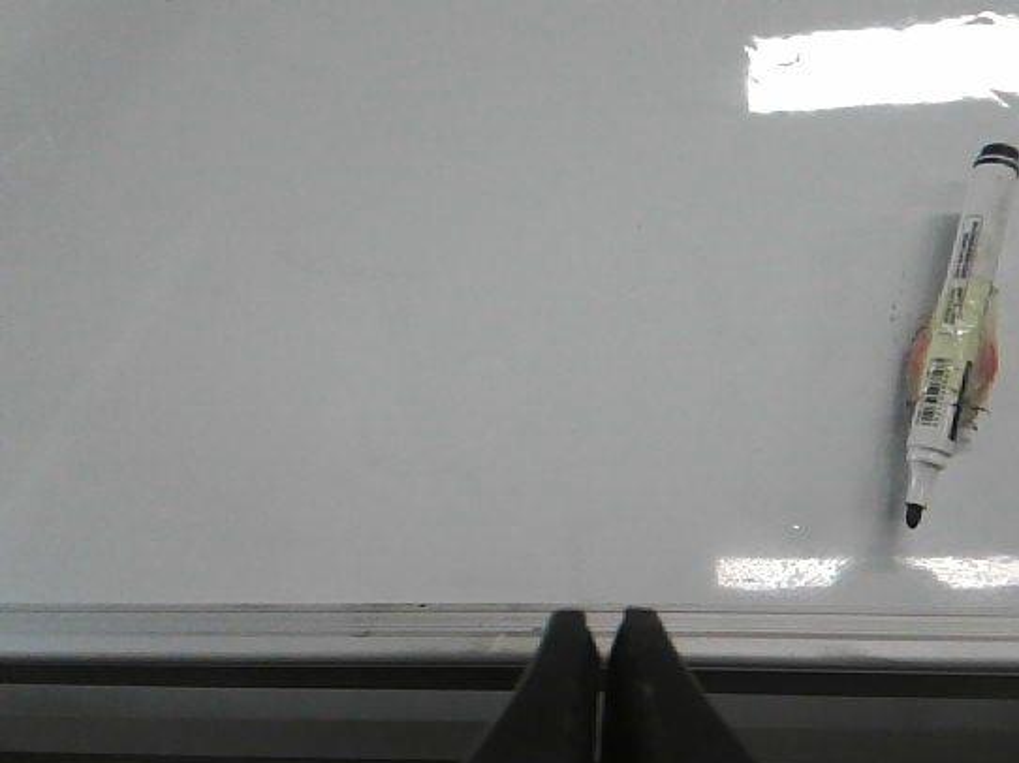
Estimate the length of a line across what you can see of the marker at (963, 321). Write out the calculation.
Real size ≈ 13.8 cm
Endpoints: (912, 527), (1008, 144)
Apparent size = √((1008 − 912)² + (527 − 144)²) = 395 px
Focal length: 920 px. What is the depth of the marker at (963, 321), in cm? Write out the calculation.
Depth = focal length × real size ÷ apparent size = 920 × 13.8 ÷ 395 = 32.1 cm
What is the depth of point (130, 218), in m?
0.366
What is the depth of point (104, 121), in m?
0.378
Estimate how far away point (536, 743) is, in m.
0.082
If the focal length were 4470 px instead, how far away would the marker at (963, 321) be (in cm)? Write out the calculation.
Depth = focal length × real size ÷ apparent size = 4470 × 13.8 ÷ 395 = 156.2 cm
